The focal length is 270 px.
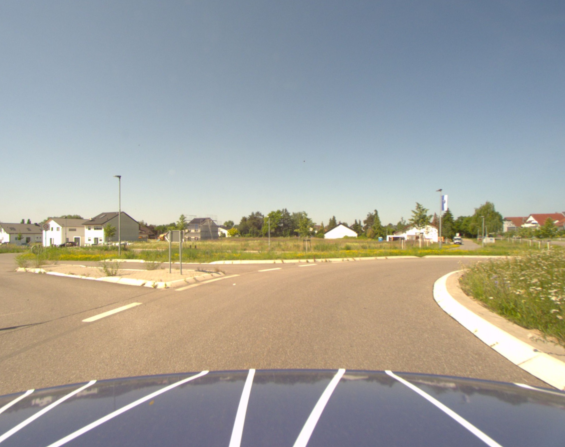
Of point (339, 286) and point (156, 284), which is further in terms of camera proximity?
point (339, 286)

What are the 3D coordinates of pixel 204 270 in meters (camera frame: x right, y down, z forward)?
(-4.03, 2.42, 13.03)

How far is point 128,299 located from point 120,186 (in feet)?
54.6

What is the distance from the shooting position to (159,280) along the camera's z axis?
9.06 metres

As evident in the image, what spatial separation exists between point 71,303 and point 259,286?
542cm

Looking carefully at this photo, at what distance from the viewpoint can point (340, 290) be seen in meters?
8.32

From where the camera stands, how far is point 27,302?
6352 millimetres

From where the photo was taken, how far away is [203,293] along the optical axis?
7658mm

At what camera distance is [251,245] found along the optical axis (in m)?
43.2

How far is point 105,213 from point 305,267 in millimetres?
71332

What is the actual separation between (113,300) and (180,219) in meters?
25.2

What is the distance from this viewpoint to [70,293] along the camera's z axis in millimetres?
7560

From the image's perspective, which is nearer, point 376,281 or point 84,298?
point 84,298

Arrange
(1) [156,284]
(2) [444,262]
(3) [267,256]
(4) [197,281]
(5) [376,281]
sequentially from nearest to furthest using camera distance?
1. (1) [156,284]
2. (4) [197,281]
3. (5) [376,281]
4. (3) [267,256]
5. (2) [444,262]

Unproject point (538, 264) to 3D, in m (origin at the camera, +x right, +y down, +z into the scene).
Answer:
(7.21, 1.20, 8.45)

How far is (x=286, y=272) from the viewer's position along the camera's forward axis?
41.7ft

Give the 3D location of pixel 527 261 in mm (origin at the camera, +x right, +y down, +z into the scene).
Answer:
(8312, 1341, 10127)

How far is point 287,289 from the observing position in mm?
8408

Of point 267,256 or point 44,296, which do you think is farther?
point 267,256

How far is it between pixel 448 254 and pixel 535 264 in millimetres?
15030

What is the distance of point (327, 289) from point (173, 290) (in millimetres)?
4885

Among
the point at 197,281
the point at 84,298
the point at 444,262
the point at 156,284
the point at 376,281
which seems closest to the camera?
the point at 84,298

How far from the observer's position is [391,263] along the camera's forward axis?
17.7 m
